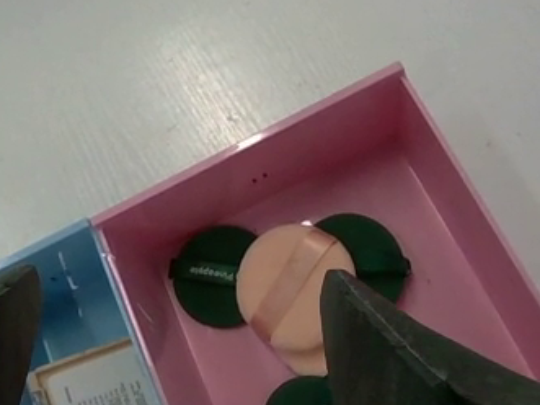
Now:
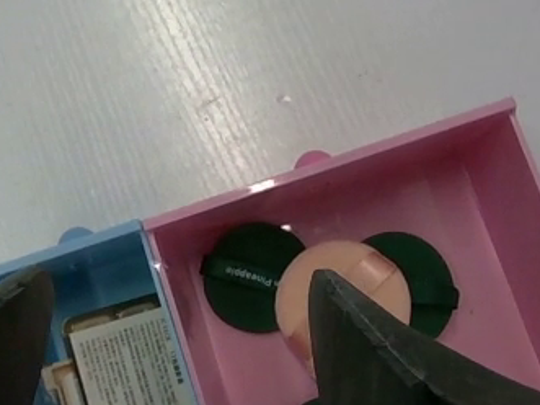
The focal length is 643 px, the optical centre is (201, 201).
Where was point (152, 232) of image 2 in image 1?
[100, 228]
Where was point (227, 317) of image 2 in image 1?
[199, 316]
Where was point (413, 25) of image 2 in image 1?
[341, 34]
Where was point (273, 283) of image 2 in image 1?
[234, 276]
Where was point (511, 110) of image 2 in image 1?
[400, 73]
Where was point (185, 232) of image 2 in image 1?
[148, 237]
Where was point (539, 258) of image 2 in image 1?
[462, 208]
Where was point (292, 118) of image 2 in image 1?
[243, 131]
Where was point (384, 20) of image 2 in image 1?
[315, 34]
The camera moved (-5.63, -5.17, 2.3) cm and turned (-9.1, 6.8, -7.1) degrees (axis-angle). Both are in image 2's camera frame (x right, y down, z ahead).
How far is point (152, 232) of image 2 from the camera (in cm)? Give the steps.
In image 1: (100, 228)
Lens distortion: small
Without the rotation = (100, 228) rotated by (9.1, -6.8, 7.1) degrees = (23, 107)
Parallax in x = 23 − 152 = -129 px
Pixels from centre = 23 − 201 = -178 px
Depth = (focal length × move right − pixels from centre × move ahead) / parallax = (643 × (-5.63) − (-178) × 2.3) / (-129) = (-3620.09 − (-409.4)) / (-129) = -3210.69 / (-129) = 24.9 cm
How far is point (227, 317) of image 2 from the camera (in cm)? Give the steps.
In image 1: (199, 316)
Lens distortion: small
Without the rotation = (199, 316) rotated by (9.1, -6.8, 7.1) degrees = (115, 208)
Parallax in x = 115 − 227 = -112 px
Pixels from centre = 115 − 201 = -86 px
Depth = (focal length × move right − pixels from centre × move ahead) / parallax = (643 × (-5.63) − (-86) × 2.3) / (-112) = (-3620.09 − (-197.8)) / (-112) = -3422.29 / (-112) = 30.6 cm
